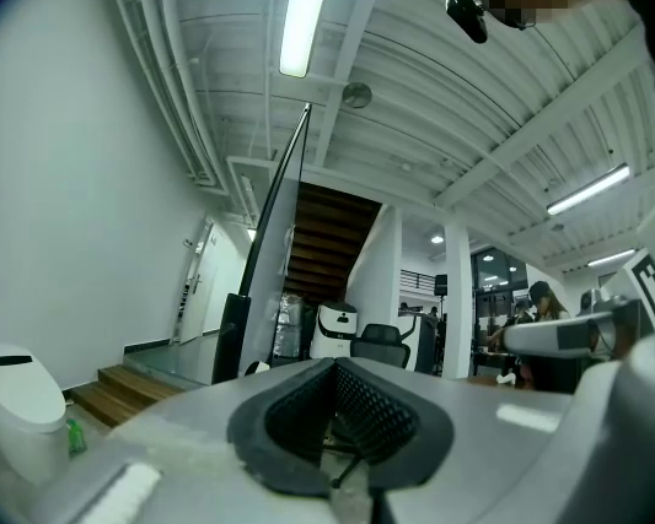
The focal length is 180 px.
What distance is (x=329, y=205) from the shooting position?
252.6 cm

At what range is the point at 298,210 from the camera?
8.040 ft

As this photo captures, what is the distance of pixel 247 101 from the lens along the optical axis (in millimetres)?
1341

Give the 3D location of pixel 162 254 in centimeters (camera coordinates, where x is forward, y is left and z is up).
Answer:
(177.6, 195.3, 8.5)

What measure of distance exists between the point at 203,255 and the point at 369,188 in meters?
2.632

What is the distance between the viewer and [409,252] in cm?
404.7

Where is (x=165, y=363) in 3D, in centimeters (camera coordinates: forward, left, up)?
(161.8, 192.3, -121.8)

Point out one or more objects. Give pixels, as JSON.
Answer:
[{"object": "whiteboard", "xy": [277, 233]}]

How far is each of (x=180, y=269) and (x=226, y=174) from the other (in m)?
1.439

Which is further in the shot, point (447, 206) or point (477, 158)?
point (447, 206)

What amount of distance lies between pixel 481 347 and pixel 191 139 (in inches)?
163.20

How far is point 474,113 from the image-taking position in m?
1.069

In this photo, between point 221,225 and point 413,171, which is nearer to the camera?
point 413,171

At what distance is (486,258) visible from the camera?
5199mm

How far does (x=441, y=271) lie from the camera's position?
421.6cm

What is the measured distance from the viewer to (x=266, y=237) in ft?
1.120

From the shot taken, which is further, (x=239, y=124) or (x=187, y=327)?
(x=187, y=327)

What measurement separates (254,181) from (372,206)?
1.610 meters
